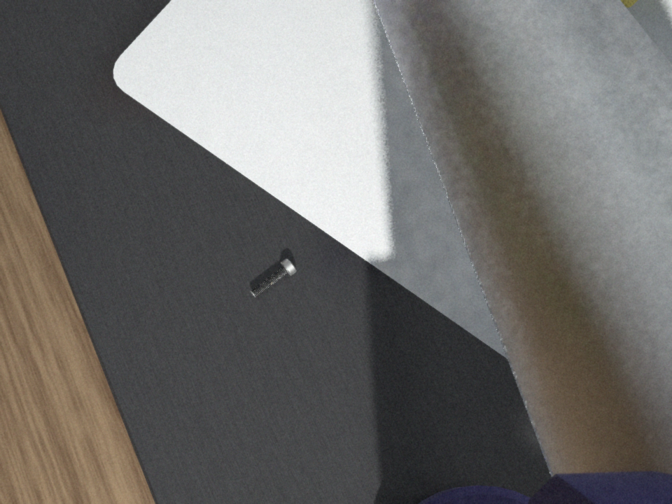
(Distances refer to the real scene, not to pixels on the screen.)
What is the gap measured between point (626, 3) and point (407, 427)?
29.5cm

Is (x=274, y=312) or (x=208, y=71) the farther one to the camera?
(x=208, y=71)

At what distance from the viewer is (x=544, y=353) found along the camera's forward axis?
0.428ft

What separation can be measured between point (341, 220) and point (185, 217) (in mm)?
90

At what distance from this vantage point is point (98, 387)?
3.707ft

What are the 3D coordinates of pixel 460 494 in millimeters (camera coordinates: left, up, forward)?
(-59, -116, 374)

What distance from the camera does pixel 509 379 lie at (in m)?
0.424

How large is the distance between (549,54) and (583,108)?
1.8 cm

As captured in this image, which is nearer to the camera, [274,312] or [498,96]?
[498,96]

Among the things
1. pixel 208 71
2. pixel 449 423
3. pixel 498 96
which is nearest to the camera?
pixel 498 96

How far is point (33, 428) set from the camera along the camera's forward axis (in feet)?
3.649

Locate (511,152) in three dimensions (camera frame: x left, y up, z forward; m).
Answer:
(-0.034, 0.019, 0.152)

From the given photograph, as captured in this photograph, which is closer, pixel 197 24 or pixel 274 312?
pixel 274 312

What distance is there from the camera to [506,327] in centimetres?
14.5

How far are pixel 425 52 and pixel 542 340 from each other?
0.284ft

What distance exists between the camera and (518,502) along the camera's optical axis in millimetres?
372

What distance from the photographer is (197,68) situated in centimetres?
47.8

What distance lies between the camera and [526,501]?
1.227ft

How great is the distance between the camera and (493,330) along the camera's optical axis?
17.00 inches

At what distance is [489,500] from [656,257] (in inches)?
10.93

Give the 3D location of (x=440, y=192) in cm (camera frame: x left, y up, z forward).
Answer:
(-6.1, 3.4, 45.5)

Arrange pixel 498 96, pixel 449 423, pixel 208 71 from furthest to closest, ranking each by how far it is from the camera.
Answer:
pixel 208 71 → pixel 449 423 → pixel 498 96

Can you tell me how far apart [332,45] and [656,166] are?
1.220ft
